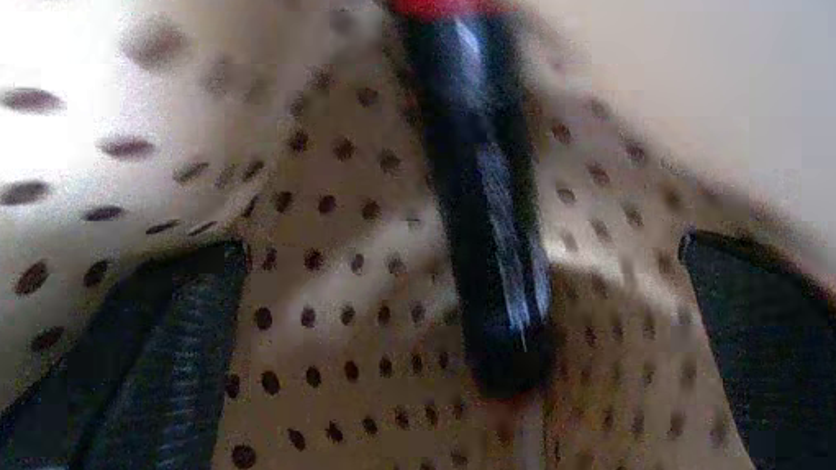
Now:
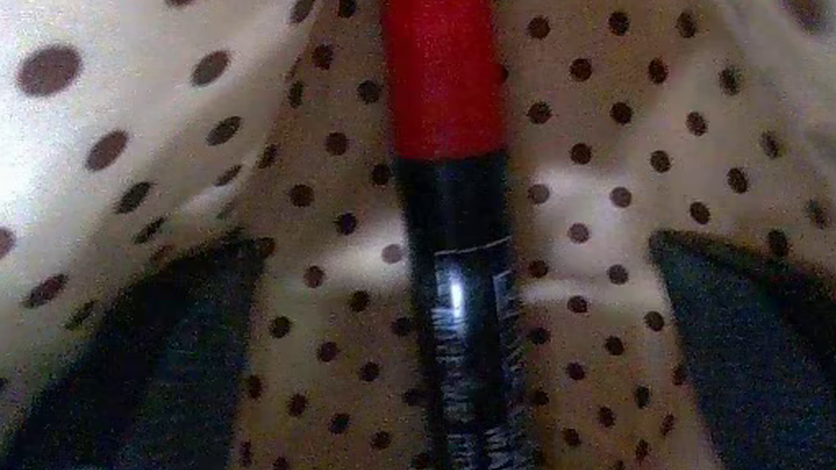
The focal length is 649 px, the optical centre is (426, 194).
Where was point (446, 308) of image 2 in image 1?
moved
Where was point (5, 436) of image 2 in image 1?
on the gripper
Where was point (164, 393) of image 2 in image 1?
on the gripper
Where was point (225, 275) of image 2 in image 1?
on the gripper
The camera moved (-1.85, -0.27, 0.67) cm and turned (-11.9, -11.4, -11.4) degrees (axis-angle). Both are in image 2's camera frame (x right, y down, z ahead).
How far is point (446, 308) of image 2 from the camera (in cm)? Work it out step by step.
Same point in image 1: it moved, so can't triangulate
Estimated depth ~ 10.4 cm
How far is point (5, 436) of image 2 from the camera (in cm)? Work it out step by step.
Same point in image 1: it moves with the camera, so can't triangulate
Estimated depth ~ 7.0 cm
